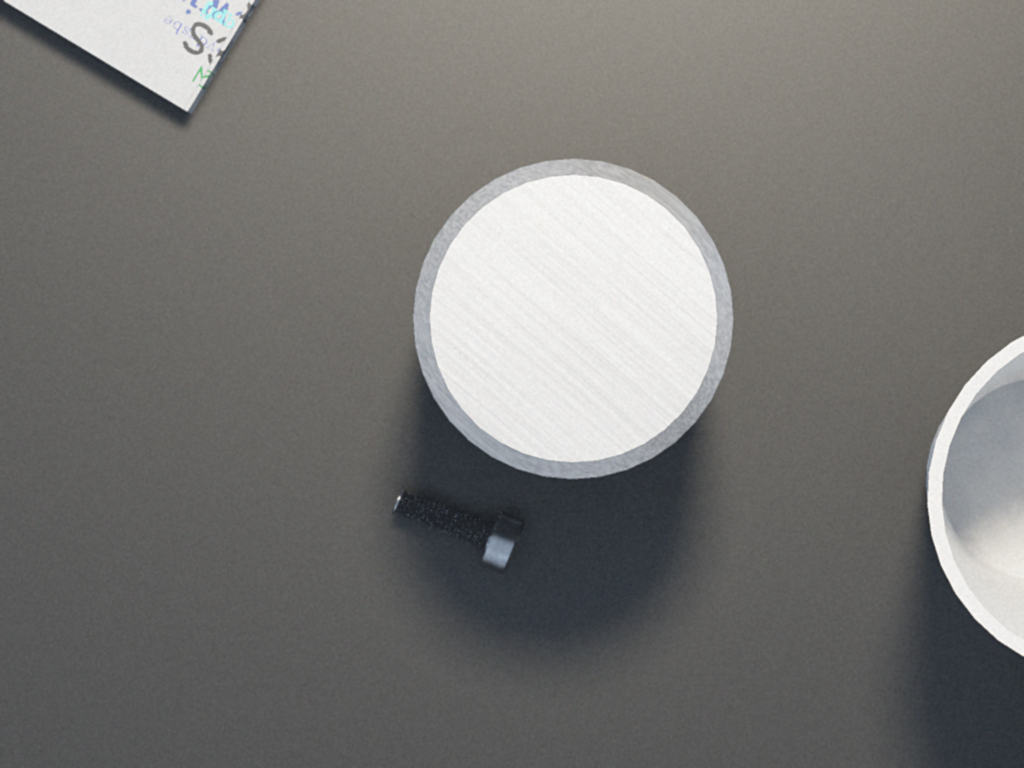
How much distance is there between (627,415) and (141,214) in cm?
17.3

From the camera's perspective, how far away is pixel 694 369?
2.729 ft

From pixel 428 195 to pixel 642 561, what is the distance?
0.111 m

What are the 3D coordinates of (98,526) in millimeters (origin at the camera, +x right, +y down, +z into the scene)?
(-108, 37, 942)

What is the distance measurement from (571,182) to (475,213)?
2.3 cm

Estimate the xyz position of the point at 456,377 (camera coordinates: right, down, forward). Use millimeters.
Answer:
(-13, -2, 832)

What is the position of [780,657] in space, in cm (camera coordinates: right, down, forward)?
(7.0, 7.1, 94.2)

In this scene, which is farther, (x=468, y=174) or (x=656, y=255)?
(x=468, y=174)

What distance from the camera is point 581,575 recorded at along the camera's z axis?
94.2 cm

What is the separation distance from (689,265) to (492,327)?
4.8 centimetres

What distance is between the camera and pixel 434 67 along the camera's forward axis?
941 millimetres

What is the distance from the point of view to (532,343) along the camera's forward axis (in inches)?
32.75

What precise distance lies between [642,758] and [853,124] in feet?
0.572

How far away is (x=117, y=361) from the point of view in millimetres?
942

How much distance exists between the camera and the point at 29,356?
0.942 meters

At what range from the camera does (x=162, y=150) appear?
0.942m

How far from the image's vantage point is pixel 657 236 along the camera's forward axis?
83.2 centimetres

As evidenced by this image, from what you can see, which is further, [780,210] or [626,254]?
[780,210]

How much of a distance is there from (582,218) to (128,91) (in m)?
0.164

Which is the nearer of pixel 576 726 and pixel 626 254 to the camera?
pixel 626 254

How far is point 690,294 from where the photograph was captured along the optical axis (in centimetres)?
83.2
